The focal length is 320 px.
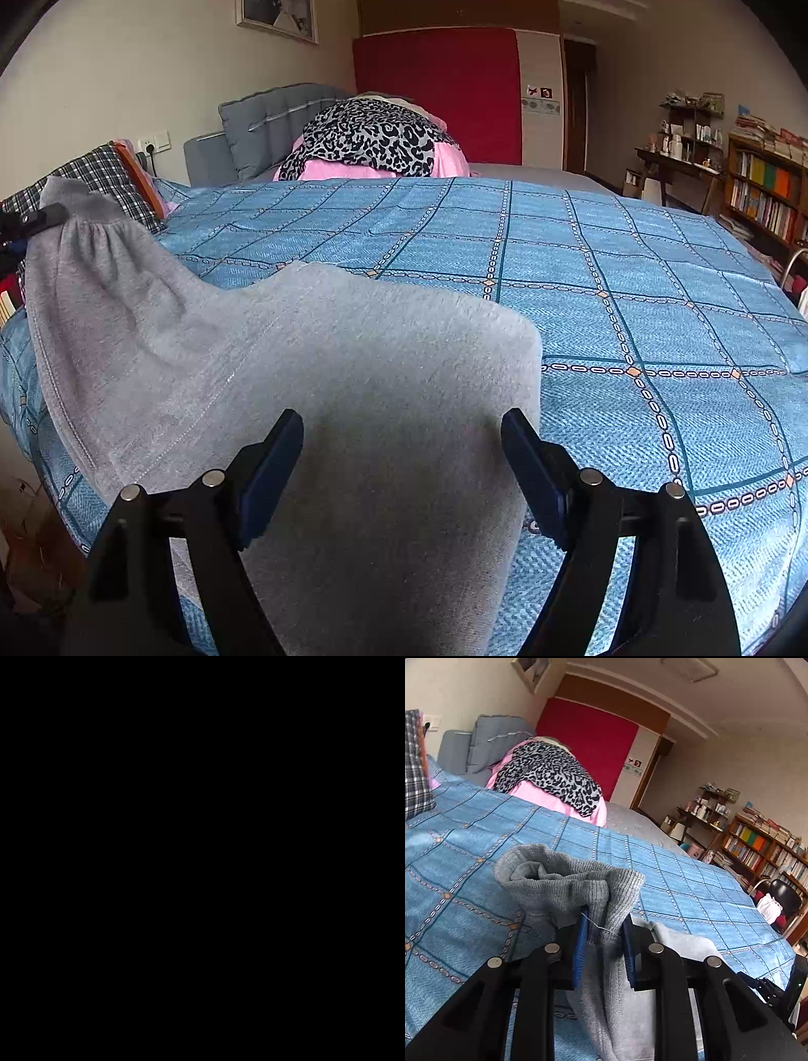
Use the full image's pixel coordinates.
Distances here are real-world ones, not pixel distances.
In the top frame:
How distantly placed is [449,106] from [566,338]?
3.423 metres

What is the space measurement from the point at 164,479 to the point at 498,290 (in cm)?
30.9

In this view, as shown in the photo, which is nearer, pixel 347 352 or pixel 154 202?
pixel 347 352

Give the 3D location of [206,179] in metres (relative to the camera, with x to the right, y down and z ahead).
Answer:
(-0.875, -0.668, 1.108)

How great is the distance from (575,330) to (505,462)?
16.9 centimetres

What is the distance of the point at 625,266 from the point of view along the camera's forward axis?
1.110 feet

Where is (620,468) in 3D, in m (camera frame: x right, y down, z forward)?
(0.111, 0.072, 0.123)

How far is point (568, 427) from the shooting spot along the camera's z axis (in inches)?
6.00

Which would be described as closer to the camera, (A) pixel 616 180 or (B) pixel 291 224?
(B) pixel 291 224

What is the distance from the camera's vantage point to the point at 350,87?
2664 mm

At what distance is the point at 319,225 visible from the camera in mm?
510

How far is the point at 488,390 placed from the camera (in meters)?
0.155

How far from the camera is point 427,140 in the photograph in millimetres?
948

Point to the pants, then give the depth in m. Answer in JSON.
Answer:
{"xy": [310, 386], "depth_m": 0.164}

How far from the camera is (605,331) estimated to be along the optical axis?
0.237m

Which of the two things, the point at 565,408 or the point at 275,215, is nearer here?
the point at 565,408

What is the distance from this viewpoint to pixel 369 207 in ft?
1.901

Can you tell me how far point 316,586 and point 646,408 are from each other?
0.666 ft
